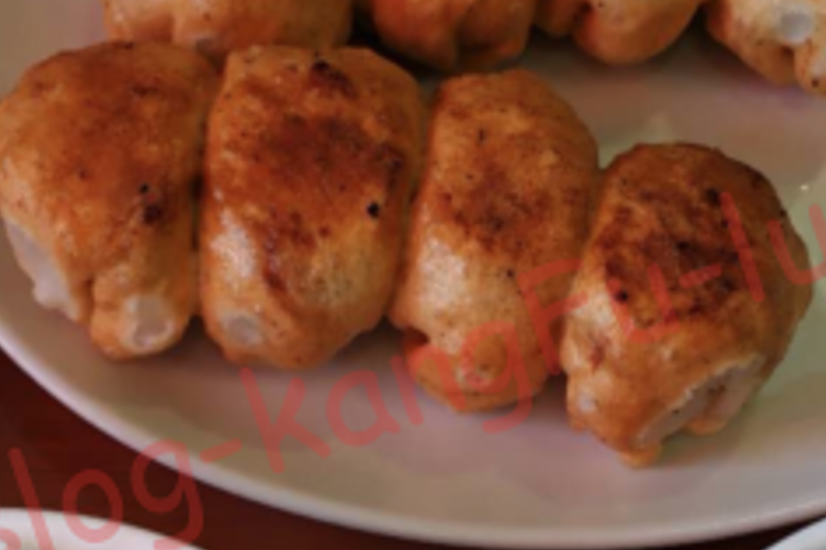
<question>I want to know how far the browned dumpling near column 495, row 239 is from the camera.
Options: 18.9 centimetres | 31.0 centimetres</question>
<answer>31.0 centimetres</answer>
